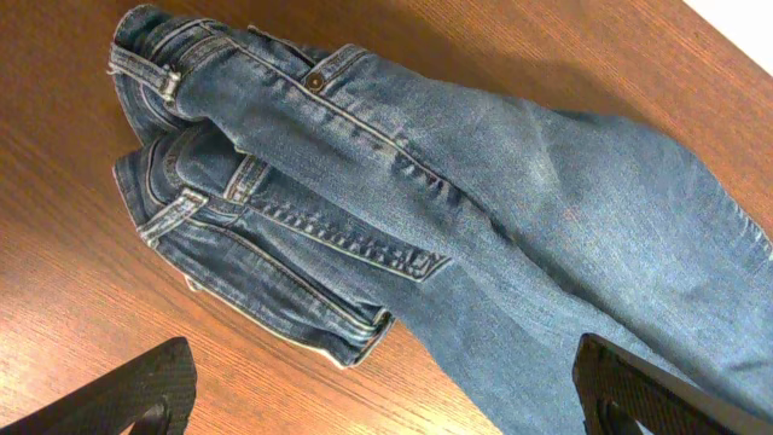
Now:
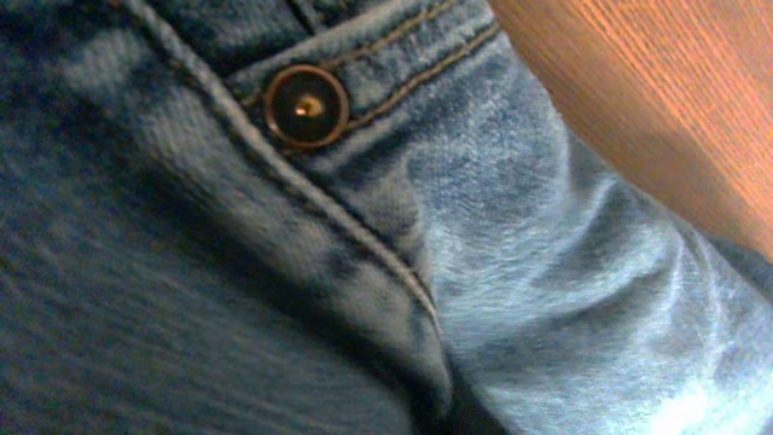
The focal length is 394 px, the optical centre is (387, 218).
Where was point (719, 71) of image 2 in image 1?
hidden
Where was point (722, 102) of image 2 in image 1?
hidden
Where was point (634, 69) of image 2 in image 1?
hidden
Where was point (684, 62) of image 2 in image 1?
hidden
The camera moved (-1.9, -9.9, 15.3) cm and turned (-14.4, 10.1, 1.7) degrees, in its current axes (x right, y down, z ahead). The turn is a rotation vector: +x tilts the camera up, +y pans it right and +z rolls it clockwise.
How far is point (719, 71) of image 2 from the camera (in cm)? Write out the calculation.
In image 1: hidden, so can't triangulate
Depth: about 16.7 cm
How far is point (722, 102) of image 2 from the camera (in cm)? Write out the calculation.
In image 1: hidden, so can't triangulate
Depth: about 17.2 cm
